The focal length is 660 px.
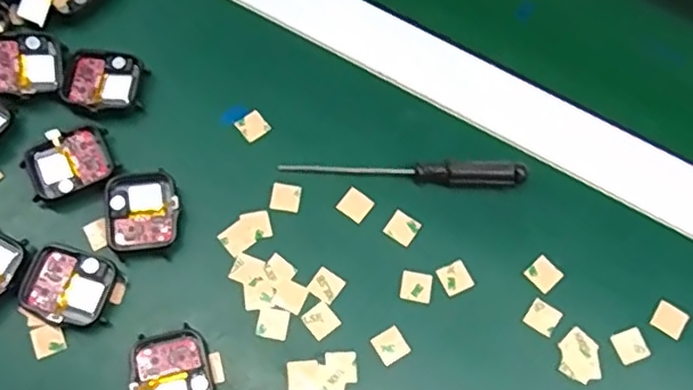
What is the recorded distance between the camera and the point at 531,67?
0.62m

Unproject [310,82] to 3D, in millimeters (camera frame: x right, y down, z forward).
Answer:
(-21, -64, 385)

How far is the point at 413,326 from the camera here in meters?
0.34

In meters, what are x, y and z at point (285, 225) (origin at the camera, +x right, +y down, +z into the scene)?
(-0.034, 0.017, 0.356)

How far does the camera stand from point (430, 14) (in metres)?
0.54

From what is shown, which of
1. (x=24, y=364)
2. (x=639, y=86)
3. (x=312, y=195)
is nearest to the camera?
(x=24, y=364)

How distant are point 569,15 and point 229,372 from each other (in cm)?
44.0

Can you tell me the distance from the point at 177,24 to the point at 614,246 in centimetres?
27.7

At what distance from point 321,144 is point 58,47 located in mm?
162

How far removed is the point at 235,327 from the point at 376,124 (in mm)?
137

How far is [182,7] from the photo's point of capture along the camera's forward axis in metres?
0.40

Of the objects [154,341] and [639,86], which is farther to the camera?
[639,86]

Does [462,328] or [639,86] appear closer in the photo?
[462,328]

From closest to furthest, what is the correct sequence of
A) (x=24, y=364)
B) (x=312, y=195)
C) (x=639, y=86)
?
(x=24, y=364), (x=312, y=195), (x=639, y=86)

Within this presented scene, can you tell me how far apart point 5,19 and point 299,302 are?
0.24m

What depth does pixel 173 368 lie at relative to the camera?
0.31m

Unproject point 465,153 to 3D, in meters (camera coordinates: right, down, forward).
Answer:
(0.065, -0.022, 0.377)

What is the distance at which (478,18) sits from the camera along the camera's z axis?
1.891ft

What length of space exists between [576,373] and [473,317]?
5.7cm

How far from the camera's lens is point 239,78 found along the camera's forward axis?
1.269ft

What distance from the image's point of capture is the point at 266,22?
397mm

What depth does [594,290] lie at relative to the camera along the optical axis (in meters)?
0.36
